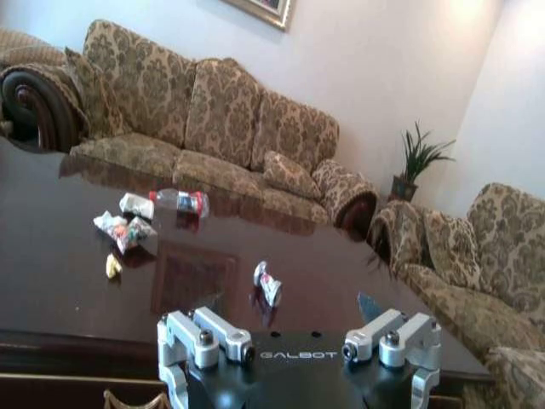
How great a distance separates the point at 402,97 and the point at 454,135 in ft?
2.724

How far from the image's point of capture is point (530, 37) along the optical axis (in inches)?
108.64

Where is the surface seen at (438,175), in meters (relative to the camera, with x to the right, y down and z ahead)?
(1.986, -0.306, 3.375)

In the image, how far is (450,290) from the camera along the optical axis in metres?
1.570

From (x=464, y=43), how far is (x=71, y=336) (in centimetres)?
384.6

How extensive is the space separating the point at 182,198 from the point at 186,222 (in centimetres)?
8.0

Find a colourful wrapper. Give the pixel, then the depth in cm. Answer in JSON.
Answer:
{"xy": [124, 229], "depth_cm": 78.2}

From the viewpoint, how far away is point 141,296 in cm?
66.7

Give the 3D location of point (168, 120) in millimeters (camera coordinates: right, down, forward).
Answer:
(-854, -528, 2193)

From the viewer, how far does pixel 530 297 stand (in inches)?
64.85

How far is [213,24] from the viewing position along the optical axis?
2.452 metres

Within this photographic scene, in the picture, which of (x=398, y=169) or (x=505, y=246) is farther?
(x=398, y=169)

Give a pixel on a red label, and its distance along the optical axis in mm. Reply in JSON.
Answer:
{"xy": [179, 200], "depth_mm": 1076}

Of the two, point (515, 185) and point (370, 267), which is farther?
point (515, 185)

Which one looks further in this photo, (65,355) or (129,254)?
(129,254)

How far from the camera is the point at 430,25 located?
2896mm

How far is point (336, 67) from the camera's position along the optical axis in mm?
2788

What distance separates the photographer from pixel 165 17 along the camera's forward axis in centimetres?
234.4

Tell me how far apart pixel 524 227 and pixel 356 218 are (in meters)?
1.055
